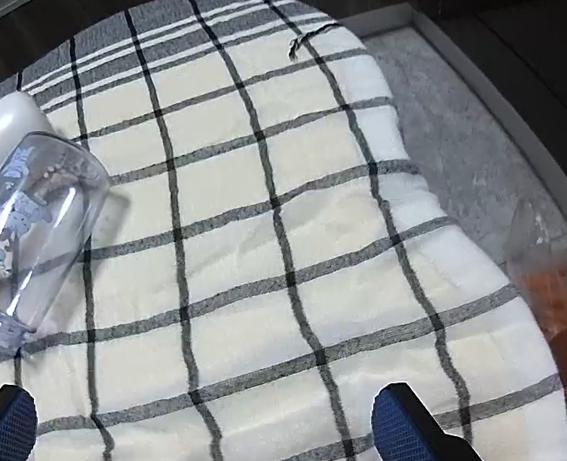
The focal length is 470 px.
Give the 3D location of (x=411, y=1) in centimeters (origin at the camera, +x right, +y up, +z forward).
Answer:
(31.9, 53.7, 97.7)

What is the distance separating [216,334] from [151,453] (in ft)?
0.232

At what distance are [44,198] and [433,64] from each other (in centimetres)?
96.7

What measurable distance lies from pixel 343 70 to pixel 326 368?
20.9cm

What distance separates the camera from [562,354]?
0.426m

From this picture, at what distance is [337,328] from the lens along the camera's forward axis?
0.228 meters

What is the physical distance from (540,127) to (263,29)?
59.3cm

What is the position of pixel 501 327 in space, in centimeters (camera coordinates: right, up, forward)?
(11.3, -4.7, 21.6)

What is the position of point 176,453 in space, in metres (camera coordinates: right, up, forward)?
(-0.050, -0.110, 0.206)

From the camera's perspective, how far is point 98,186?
0.844 feet

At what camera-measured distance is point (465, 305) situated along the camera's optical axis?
225 mm

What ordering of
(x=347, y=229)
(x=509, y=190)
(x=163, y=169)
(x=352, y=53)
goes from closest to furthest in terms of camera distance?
(x=347, y=229) → (x=163, y=169) → (x=352, y=53) → (x=509, y=190)

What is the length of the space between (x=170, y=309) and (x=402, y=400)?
171mm

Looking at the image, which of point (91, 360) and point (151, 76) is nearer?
point (91, 360)

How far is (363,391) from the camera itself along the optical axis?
0.688 feet

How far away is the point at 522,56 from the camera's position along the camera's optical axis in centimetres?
68.4

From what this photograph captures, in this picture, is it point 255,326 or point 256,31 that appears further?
point 256,31

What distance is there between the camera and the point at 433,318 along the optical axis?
22.3 centimetres

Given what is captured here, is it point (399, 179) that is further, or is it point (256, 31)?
point (256, 31)

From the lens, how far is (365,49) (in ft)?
1.092

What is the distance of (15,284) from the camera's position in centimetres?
21.5

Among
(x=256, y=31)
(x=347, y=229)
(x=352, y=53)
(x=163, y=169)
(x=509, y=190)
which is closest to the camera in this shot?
(x=347, y=229)

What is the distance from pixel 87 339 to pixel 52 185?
3.59 inches
